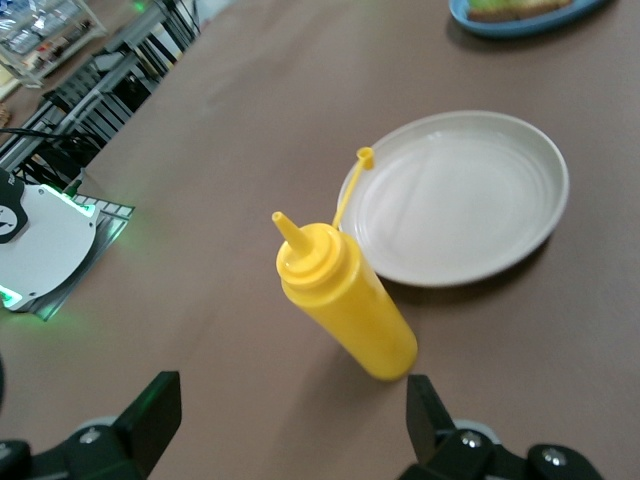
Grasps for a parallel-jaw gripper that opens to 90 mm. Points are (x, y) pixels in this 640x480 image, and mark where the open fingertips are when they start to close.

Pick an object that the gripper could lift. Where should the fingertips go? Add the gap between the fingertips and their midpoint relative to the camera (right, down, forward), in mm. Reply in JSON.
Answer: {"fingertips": [[292, 307], [326, 202]], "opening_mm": 63, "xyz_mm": [-6, 5, 198]}

